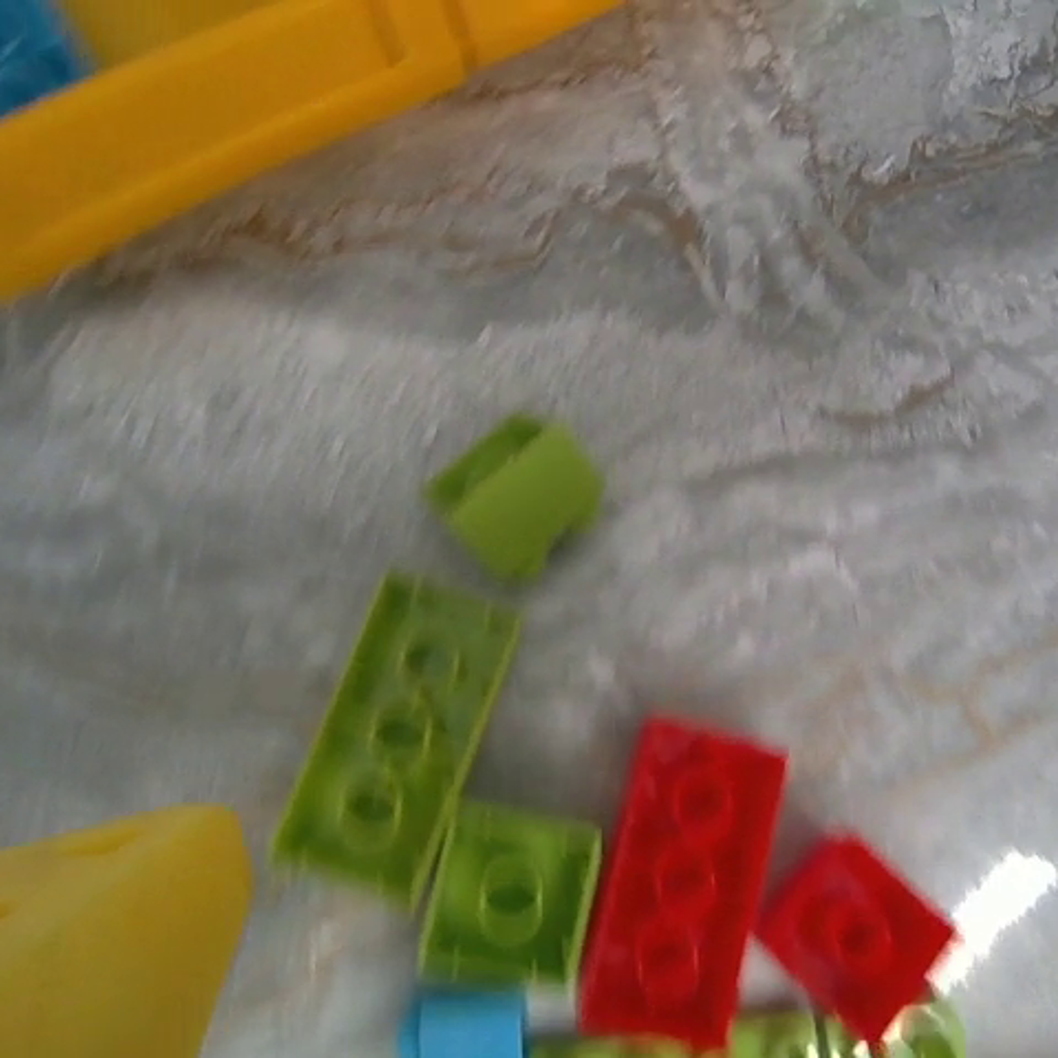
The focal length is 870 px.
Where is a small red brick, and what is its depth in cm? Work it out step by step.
Pixel: (849, 931)
Edge pixels: (789, 878), (920, 996)
Size in pixels = √((920 − 789)² + (996 − 878)²) = 176 px
Physical size ≈ 3.6 cm
Depth = focal length × physical size / size in pixels = 870 × 3.6 / 176 = 17.8 cm
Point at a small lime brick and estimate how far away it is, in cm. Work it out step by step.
Pixel: (512, 891)
Edge pixels: (494, 983), (527, 815)
Size in pixels = √((527 − 494)² + (983 − 815)²) = 171 px
Physical size ≈ 3.3 cm
Depth = focal length × physical size / size in pixels = 870 × 3.3 / 171 = 16.8 cm
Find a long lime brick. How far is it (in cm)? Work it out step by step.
Pixel: (395, 739)
Edge pixels: (343, 878), (456, 589)
Size in pixels = √((456 − 343)² + (878 − 589)²) = 310 px
Physical size ≈ 6.3 cm
Depth = focal length × physical size / size in pixels = 870 × 6.3 / 310 = 17.7 cm
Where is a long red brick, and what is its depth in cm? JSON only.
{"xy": [682, 882], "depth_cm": 18.2}
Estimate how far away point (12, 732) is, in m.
0.191
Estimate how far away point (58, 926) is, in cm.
6.6
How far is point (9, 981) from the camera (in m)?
0.062
